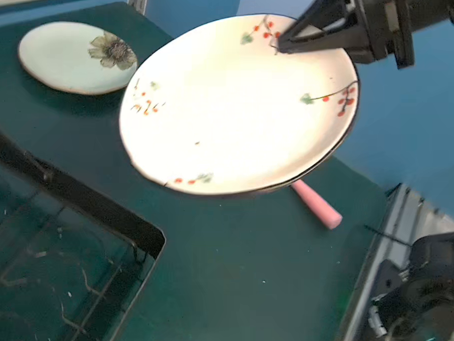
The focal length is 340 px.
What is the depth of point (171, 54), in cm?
31.8
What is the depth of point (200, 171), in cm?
24.4
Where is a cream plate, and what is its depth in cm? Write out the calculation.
Position in the image: (236, 114)
Opposite edges: (120, 123), (358, 86)
Apparent size = √((358 − 120)² + (123 − 86)²) = 241 px
Actual size ≈ 18.9 cm
Depth = focal length × actual size / apparent size = 340 × 18.9 / 241 = 26.7 cm
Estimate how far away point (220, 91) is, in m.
0.30
